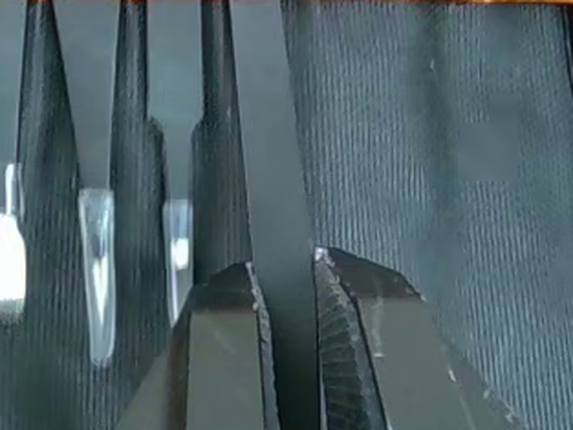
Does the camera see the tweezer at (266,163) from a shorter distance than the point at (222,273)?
no
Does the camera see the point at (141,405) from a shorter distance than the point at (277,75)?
yes
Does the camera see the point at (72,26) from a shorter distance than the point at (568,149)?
yes
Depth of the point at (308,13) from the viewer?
approximately 127 mm
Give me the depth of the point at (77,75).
approximately 114 mm
